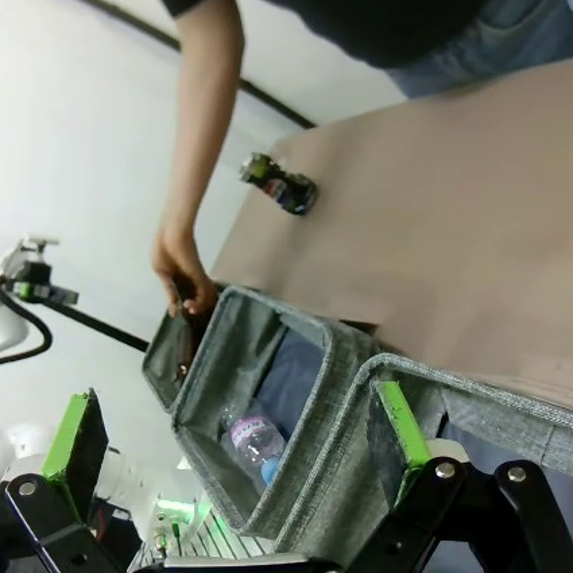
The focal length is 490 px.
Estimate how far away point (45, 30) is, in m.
1.564
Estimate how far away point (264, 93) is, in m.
1.839
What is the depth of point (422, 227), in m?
0.523
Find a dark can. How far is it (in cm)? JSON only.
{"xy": [293, 192], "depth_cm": 80.5}
